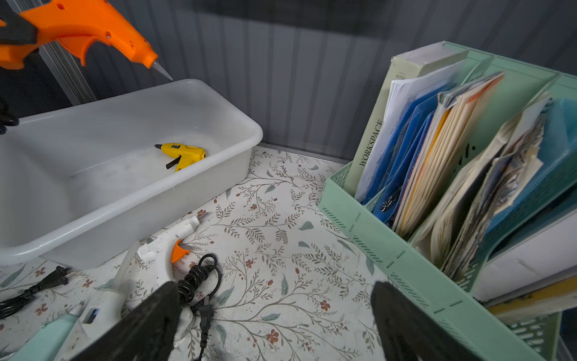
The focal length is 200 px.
What planar nudge makes the fingers point straight at the file organiser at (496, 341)? right 268 mm; down 195 mm
Report the distance the file organiser lies ahead of the fingertips along the gripper's heading. ~80 mm
